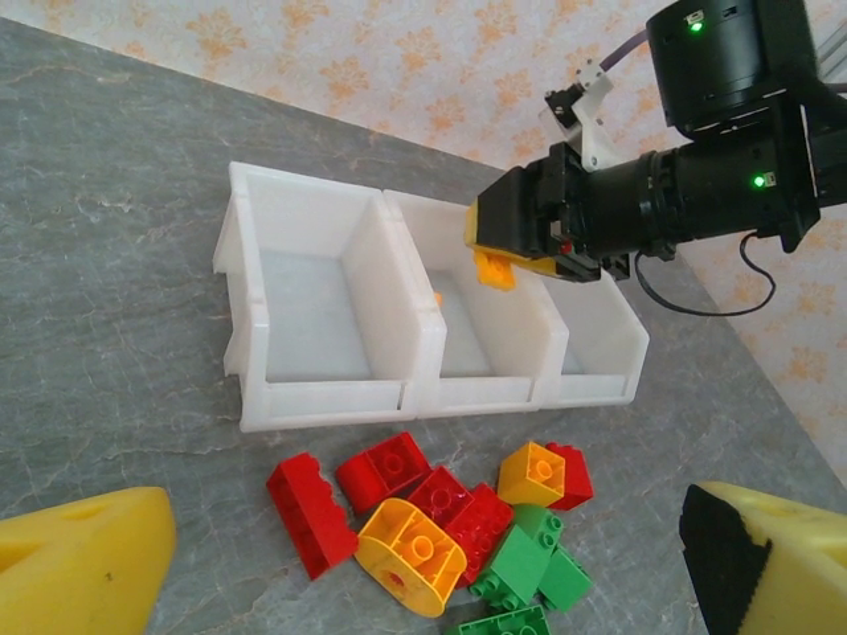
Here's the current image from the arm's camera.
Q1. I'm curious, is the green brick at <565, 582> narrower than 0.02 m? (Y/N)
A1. N.

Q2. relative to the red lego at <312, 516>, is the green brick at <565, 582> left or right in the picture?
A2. right

